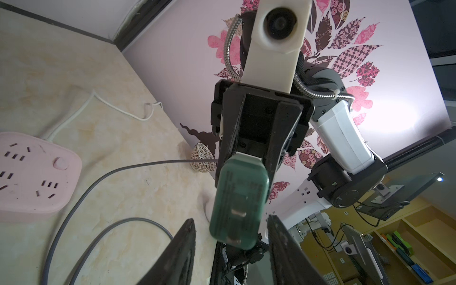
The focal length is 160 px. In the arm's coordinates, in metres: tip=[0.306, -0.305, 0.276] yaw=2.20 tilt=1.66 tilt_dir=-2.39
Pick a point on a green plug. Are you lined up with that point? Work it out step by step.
Green plug: pixel (237, 195)
Going straight down, the gripper lands: below the picture
Gap right in the picture ≈ -0.016 m
Gap up in the picture ≈ -0.003 m
Picture right, in the arm's axes = (cos(yaw), sin(yaw)) = (cos(2.20), sin(2.20)) = (-0.589, 0.808)
Picture up, in the arm's axes = (-sin(yaw), cos(yaw)) = (-0.808, -0.589)
Move = gap right × picture right + gap up × picture up = -0.016 × (-0.589, 0.808) + (-0.003) × (-0.808, -0.589) = (0.012, -0.011) m
New position = tip + move = (0.306, -0.305) + (0.012, -0.011) = (0.318, -0.316) m
Distance to move = √(0.012² + (-0.011)²) = 0.016 m
Lined up (within 0.02 m)? 0.016 < 0.02, so yes
